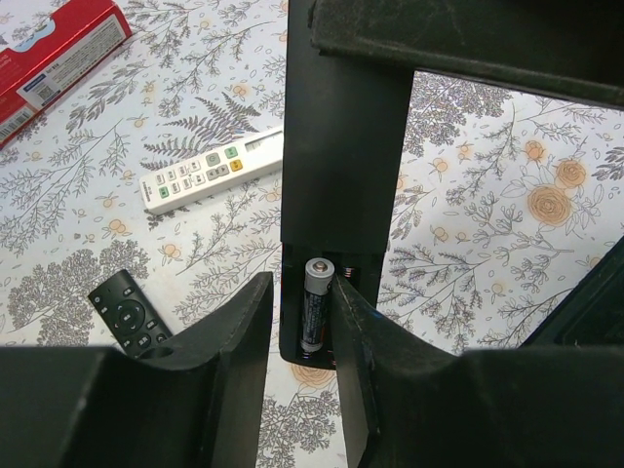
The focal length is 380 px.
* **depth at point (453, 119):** 37.8 cm
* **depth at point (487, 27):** 9.4 cm
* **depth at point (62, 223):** 36.0 cm
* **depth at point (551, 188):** 35.7 cm
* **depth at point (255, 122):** 38.3 cm
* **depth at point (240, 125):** 38.2 cm
